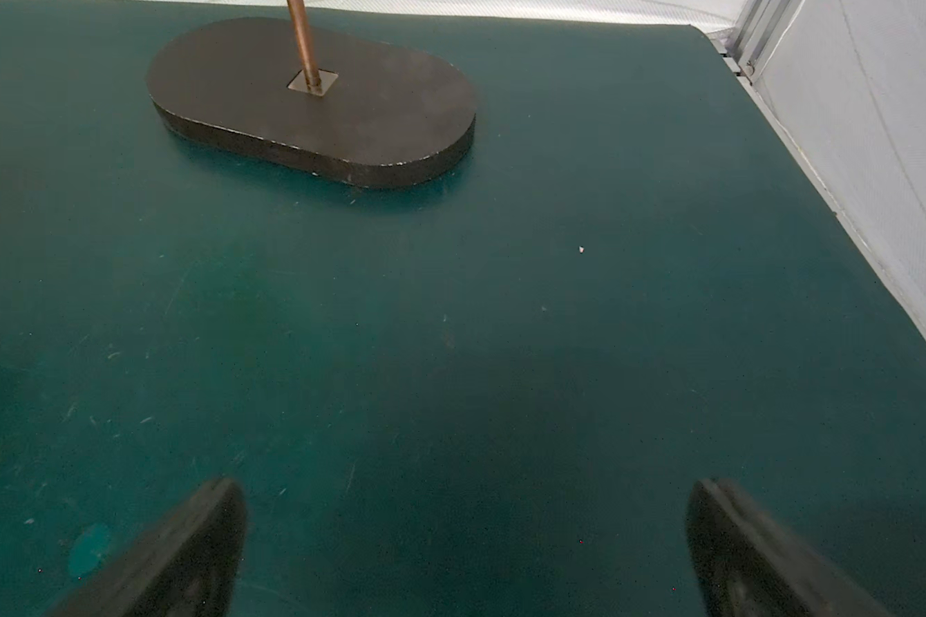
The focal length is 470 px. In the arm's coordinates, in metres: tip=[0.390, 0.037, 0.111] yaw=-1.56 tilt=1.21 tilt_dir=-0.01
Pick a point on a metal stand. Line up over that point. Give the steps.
Metal stand: pixel (310, 94)
Spot straight below the gripper: (442, 588)
Error right in the image ≈ -0.096 m
Error up in the image ≈ 0.243 m
Image right, in the arm's axes = (cos(yaw), sin(yaw)) = (cos(-1.56), sin(-1.56)) = (0.011, -1.000)
Image up, in the arm's axes = (-sin(yaw), cos(yaw)) = (1.000, 0.011)
Move = error right × image right + error up × image up = -0.096 × (0.011, -1.000) + 0.243 × (1.000, 0.011) = (0.242, 0.099) m
New position = tip + move = (0.390, 0.037) + (0.242, 0.099) = (0.632, 0.136) m
Distance to move = √(0.242² + 0.099²) = 0.261 m
Lined up to begin with (within 0.02 m)? 0.261 ≥ 0.02, so no
